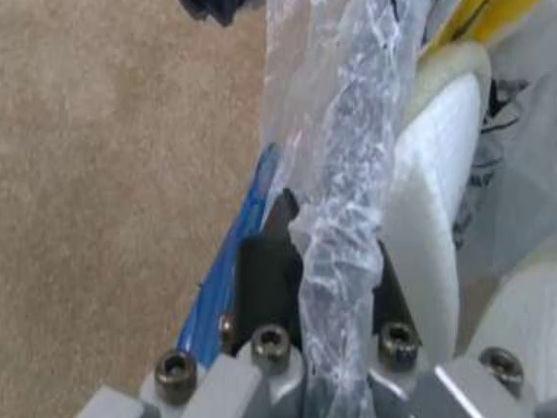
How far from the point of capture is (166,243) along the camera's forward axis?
0.440 meters

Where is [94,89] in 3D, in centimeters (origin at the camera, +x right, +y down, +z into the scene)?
(-19.5, -9.5, 49.9)

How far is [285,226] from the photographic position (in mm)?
120

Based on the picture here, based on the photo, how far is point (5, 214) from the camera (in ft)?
1.362

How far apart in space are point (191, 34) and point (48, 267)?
271 millimetres

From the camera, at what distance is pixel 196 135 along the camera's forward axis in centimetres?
50.3

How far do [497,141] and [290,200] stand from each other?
125 millimetres

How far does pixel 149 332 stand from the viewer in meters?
0.399

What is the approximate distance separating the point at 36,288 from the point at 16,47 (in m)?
0.224

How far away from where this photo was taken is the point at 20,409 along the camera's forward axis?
0.350m

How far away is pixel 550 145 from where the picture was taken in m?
0.207

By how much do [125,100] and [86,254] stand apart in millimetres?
144

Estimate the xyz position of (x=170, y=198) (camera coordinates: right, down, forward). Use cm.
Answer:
(-10.6, -0.7, 46.2)

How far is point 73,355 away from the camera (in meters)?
0.376

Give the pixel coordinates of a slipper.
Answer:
[430,170]
